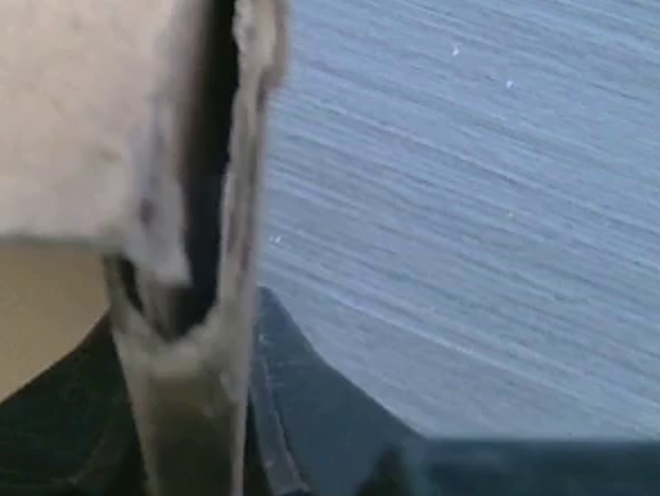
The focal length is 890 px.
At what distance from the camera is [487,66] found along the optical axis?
11.74 inches

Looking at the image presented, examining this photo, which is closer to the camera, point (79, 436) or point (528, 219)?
point (79, 436)

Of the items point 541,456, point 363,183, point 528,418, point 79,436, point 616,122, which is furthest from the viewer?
point 616,122

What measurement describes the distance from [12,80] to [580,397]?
19.2 cm

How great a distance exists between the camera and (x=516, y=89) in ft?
0.966

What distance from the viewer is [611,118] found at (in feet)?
0.960

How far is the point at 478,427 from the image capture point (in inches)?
9.21

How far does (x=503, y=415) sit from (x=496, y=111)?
0.332 ft

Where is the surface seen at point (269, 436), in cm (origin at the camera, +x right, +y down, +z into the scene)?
(-0.6, 1.8, 8.5)

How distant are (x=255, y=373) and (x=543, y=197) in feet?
0.620

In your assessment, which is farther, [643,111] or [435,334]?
[643,111]

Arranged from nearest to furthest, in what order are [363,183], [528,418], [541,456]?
[541,456], [528,418], [363,183]

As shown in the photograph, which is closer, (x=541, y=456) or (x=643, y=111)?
(x=541, y=456)

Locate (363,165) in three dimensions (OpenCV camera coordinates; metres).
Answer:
(0.010, -0.025, 0.272)

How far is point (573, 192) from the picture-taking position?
27.6 centimetres

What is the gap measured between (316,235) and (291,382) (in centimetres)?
15.8

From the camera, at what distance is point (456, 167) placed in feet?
0.904

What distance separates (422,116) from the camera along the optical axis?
284mm

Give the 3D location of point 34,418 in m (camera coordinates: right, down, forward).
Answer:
(-0.029, 0.017, 0.086)

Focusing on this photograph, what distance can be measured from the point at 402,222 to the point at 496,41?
82 mm

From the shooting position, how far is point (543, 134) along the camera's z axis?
28.6 cm

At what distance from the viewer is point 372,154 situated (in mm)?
274
